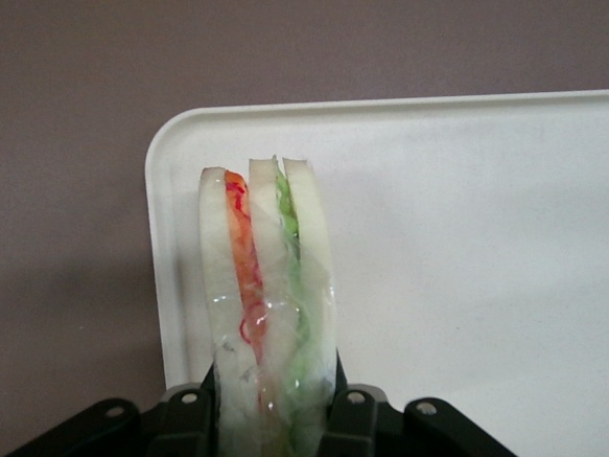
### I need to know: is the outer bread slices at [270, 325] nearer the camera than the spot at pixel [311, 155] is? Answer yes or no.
yes

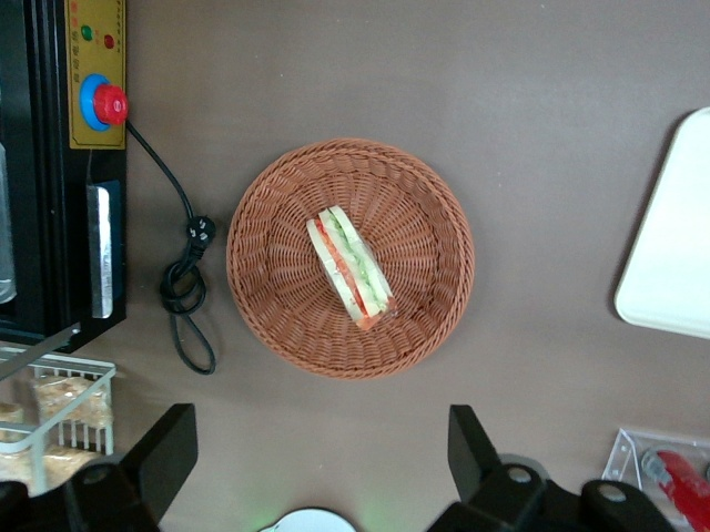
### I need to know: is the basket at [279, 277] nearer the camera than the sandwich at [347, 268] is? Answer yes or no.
no

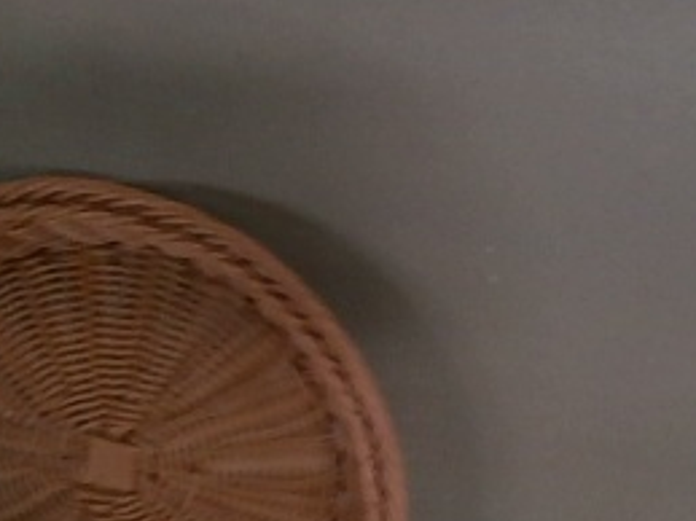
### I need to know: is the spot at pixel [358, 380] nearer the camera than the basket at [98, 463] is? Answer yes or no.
yes

